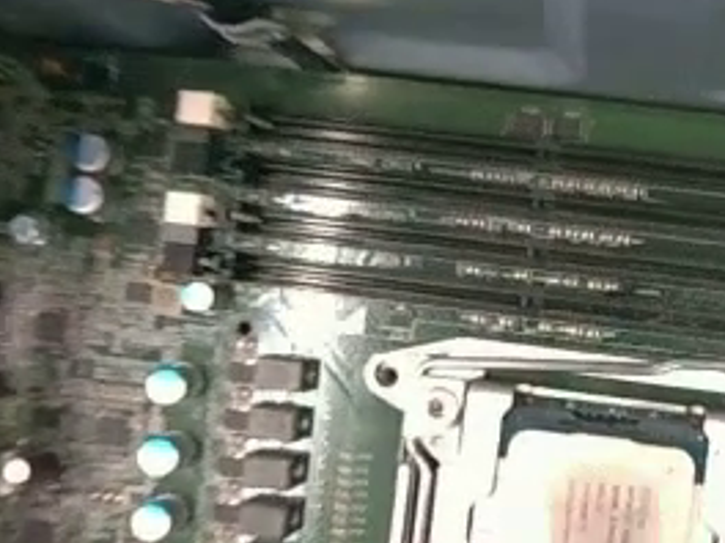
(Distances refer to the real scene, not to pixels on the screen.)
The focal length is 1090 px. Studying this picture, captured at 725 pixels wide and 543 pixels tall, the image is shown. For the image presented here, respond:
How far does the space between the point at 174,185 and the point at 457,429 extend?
0.251 ft

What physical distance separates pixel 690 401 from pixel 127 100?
5.46 inches

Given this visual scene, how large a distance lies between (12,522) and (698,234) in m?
0.164

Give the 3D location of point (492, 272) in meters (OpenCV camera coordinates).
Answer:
(0.028, 0.000, 0.232)

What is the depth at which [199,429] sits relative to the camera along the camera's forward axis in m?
0.245

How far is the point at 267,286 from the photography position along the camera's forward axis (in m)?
0.242

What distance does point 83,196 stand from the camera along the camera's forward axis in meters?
0.244

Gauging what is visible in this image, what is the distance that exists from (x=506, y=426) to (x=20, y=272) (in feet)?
0.372

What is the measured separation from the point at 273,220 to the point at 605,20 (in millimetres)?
91

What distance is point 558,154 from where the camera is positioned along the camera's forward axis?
22.9 cm

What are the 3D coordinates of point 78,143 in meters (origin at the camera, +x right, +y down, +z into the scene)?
(-0.060, -0.027, 0.248)

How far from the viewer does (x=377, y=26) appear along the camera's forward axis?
0.217m

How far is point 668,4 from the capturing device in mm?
161

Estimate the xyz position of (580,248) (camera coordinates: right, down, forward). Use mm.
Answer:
(46, -5, 227)

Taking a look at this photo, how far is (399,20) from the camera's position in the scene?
0.693 feet

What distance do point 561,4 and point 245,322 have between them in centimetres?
10.5

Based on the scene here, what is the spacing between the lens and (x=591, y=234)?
0.227 m

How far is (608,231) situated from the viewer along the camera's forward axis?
226 millimetres
